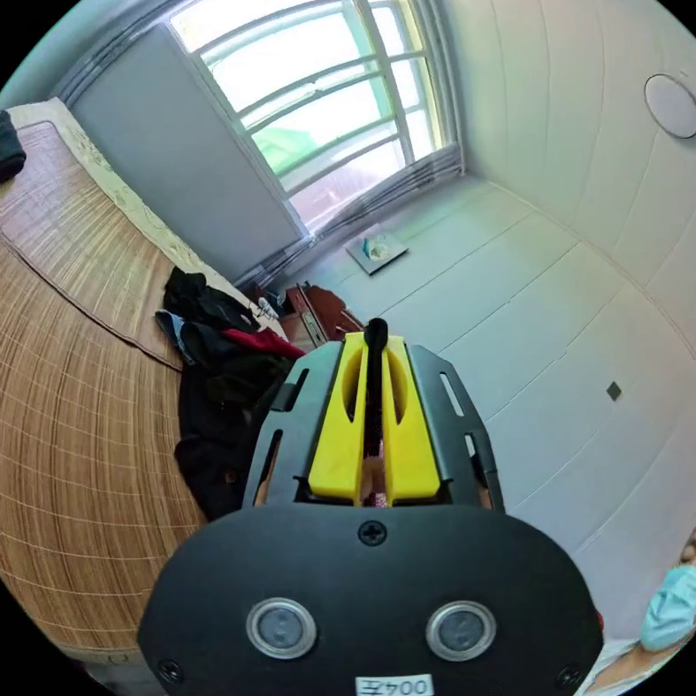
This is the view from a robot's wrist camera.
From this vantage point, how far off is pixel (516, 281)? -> 1.98 m.
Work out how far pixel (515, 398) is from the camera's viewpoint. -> 1.67 m.
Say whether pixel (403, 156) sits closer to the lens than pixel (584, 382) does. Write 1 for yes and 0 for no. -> 0
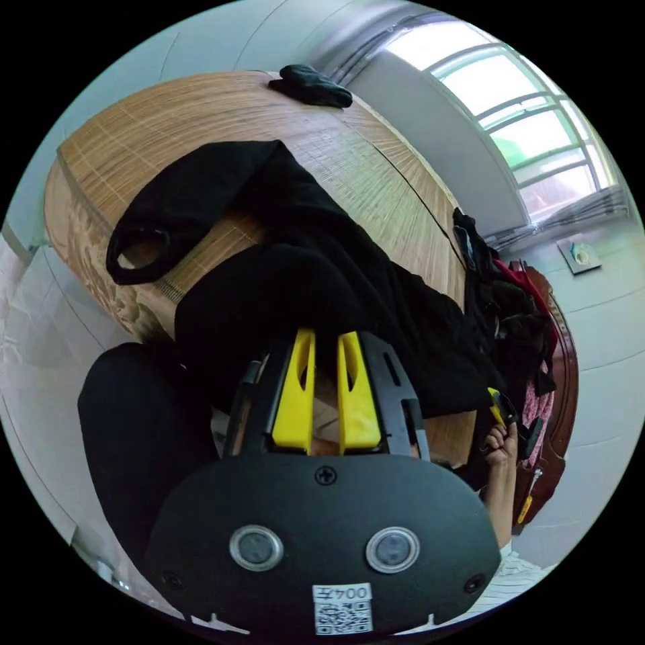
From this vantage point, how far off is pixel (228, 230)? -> 0.22 m.
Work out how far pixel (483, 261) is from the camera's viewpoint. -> 0.75 m.
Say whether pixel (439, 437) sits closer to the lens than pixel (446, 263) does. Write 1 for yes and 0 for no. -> 1
